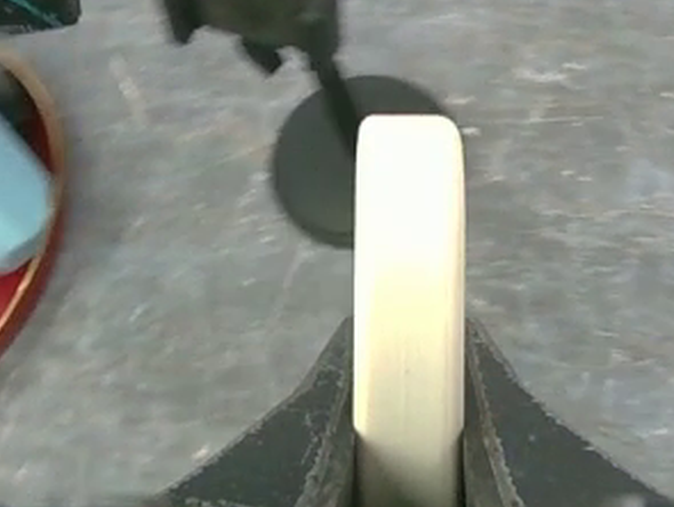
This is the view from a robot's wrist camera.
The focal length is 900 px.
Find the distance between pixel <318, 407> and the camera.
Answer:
4.1 inches
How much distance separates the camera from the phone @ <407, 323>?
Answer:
3.9 inches
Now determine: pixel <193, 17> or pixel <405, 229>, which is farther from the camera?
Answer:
pixel <193, 17>
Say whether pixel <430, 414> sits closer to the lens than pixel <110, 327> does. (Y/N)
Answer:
Y
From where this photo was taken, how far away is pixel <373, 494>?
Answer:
3.9 inches
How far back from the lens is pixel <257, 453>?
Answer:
3.6 inches
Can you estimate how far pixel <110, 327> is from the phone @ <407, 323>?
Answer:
17.8 inches
